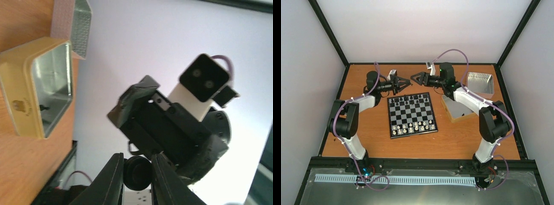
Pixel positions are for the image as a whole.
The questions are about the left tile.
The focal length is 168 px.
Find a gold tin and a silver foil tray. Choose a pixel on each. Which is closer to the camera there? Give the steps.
Gold tin: pixel (29, 106), depth ≈ 30.5 cm
Silver foil tray: pixel (78, 25), depth ≈ 57.9 cm
Comparison: 30.5 < 57.9
Closer: gold tin
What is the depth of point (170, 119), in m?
0.19
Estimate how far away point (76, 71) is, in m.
0.67
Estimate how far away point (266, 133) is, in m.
0.81
